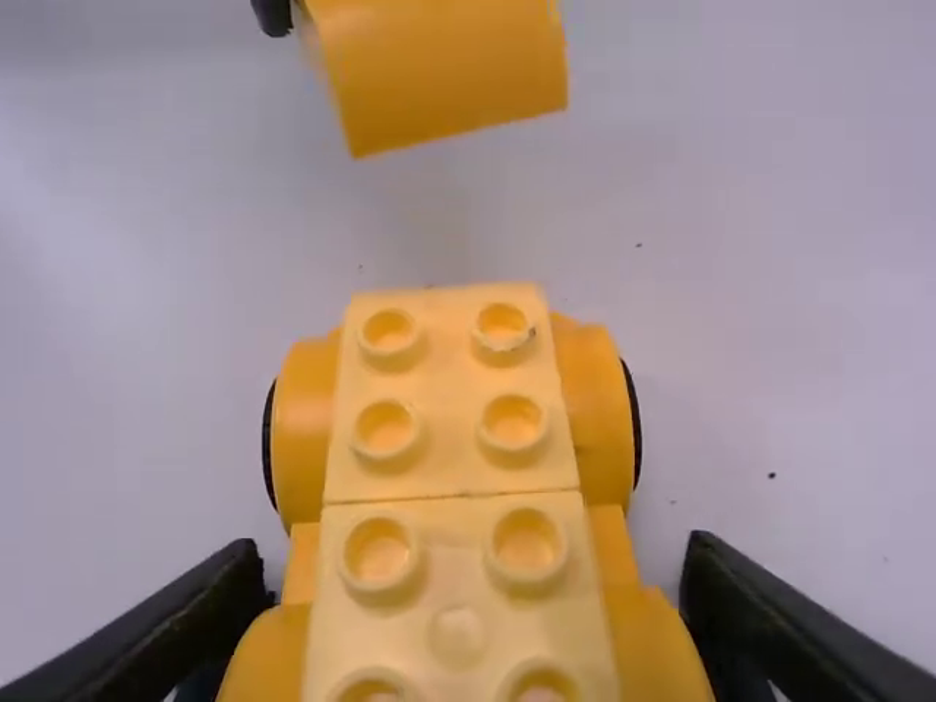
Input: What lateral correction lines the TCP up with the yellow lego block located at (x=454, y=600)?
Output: 0.2 centimetres left
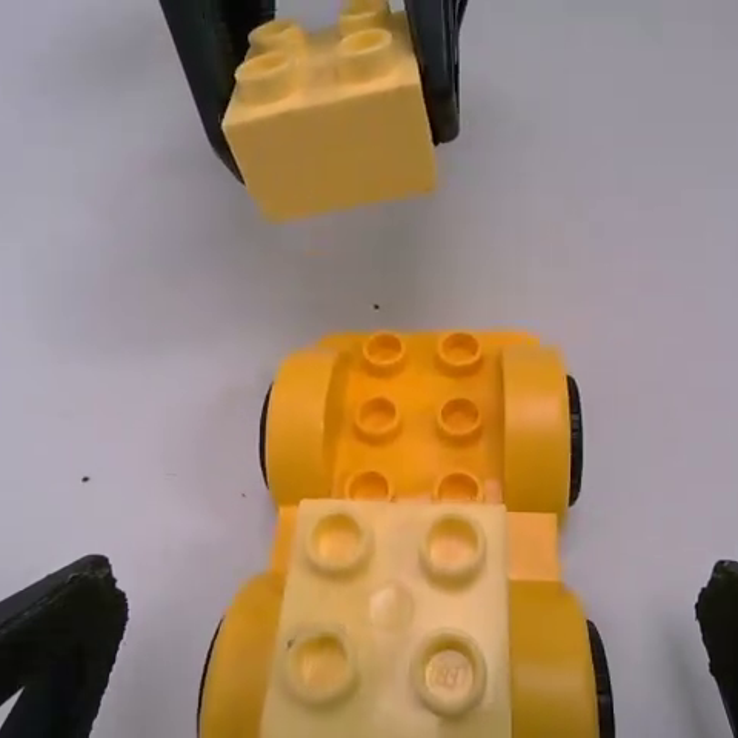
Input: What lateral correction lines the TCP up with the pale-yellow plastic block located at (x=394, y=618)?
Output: 0.2 centimetres left
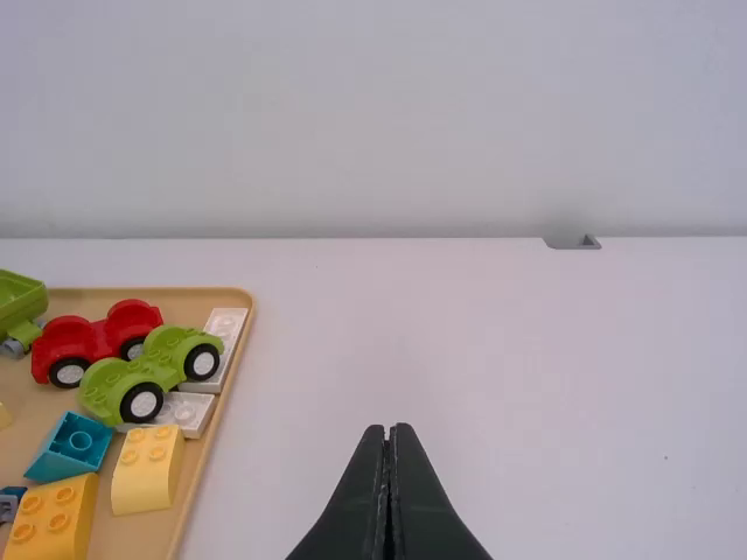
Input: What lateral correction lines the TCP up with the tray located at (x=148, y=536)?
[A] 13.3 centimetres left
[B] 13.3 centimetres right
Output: A
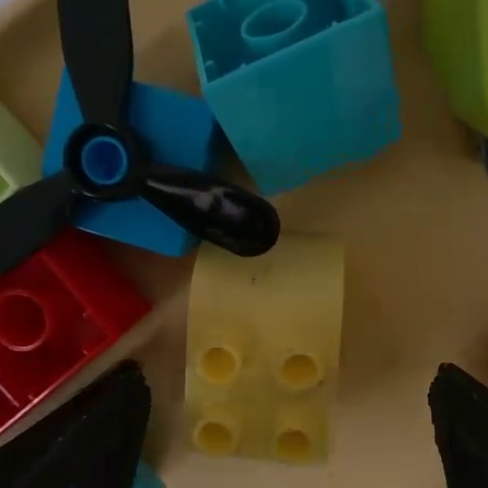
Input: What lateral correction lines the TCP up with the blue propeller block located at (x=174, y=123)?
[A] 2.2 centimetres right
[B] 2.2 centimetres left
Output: B
